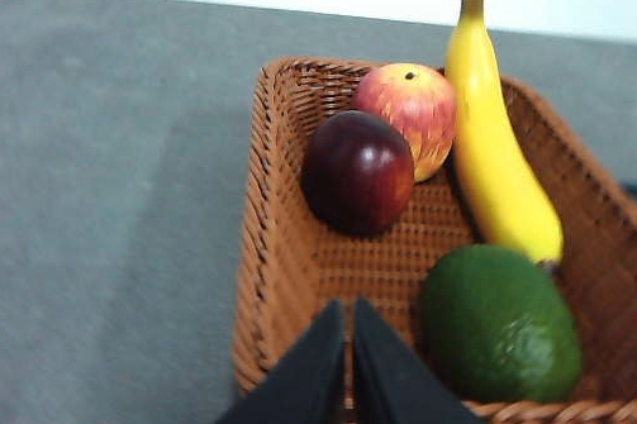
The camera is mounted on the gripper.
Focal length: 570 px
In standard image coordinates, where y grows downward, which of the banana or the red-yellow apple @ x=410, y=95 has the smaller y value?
The red-yellow apple
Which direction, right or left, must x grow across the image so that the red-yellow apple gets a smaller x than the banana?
Right
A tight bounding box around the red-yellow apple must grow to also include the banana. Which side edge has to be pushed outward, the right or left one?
Right
